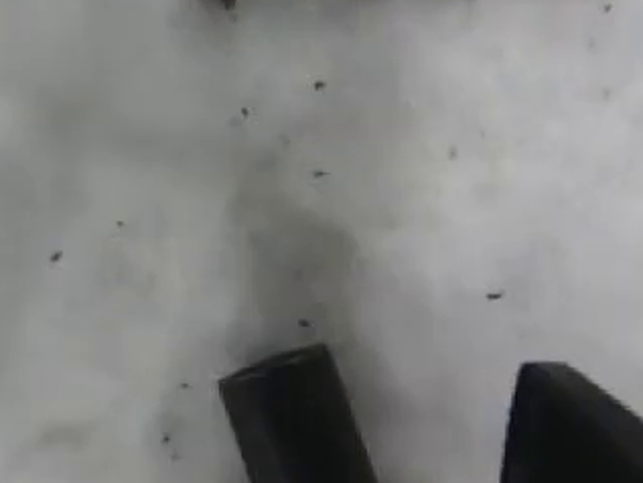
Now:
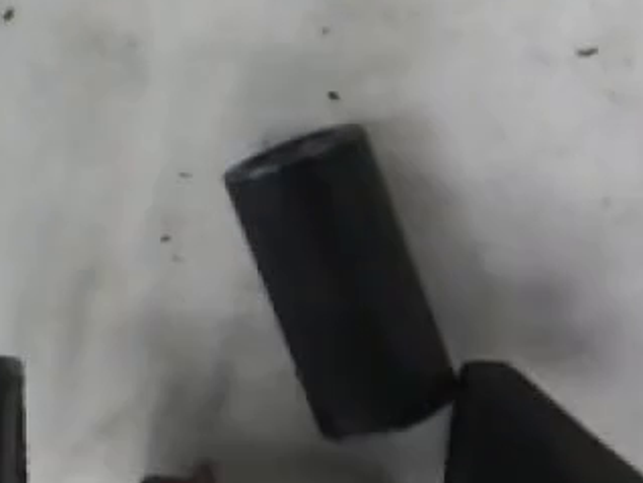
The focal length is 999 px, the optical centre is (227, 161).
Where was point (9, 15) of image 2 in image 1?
[56, 257]
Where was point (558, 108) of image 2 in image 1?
[475, 340]
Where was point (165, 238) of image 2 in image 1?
[166, 439]
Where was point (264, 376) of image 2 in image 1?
out of view
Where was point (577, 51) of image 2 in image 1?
[487, 295]
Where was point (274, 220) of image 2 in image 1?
[258, 416]
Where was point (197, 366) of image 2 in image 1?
out of view
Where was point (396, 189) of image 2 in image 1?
[353, 402]
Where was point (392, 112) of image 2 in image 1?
[349, 340]
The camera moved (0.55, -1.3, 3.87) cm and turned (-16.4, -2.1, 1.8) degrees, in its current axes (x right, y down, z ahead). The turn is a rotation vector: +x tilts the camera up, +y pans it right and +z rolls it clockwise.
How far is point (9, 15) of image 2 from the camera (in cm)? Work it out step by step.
In image 1: (56, 257)
Lens distortion: small
Corrected for the turn = (56, 257) rotated by (16.4, 2.1, -1.8) degrees = (90, -26)
Shift in x = 90 - 9 = 81 px
Pixels from centre = 90 - 227 = -137 px
Depth = (focal length · move right - pixels from centre · move ahead) / shift = (999 · 0.55 - (-137) · 3.87) / 81 = (549.45 - (-530.19)) / 81 = 1079.64 / 81 = 13.3 cm
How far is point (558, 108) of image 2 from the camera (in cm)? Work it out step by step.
In image 1: (475, 340)
Lens distortion: small
Corrected for the turn = (475, 340) rotated by (16.4, 2.1, -1.8) degrees = (513, 44)
Shift in y = 44 - 108 = -64 px
Pixels from centre = 44 - 161 = -117 px
Depth = (focal length · move down - pixels from centre · move ahead) / shift = (999 · (-1.3) - (-117) · 3.87) / (-64) = (-1298.7 - (-452.79)) / (-64) = -845.91 / (-64) = 13.2 cm
